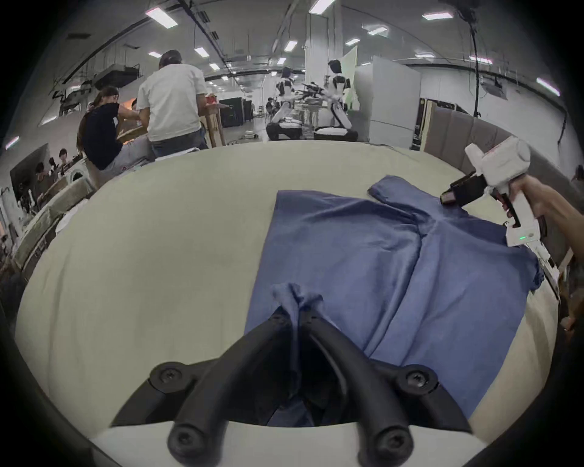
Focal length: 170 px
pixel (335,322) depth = 4.9in
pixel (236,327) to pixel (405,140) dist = 143.3in
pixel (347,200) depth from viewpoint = 9.9in
